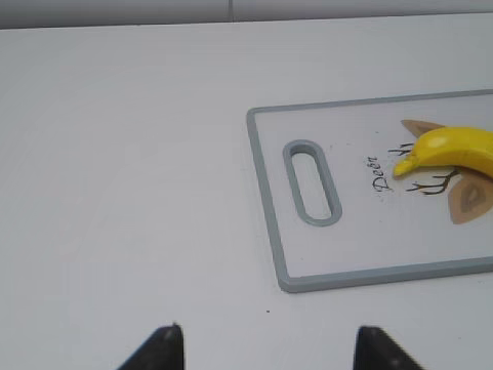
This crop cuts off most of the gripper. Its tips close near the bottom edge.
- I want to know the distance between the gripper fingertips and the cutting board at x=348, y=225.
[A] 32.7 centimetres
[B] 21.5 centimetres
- [A] 32.7 centimetres
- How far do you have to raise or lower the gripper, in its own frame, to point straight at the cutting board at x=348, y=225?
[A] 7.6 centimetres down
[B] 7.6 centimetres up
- [A] 7.6 centimetres down
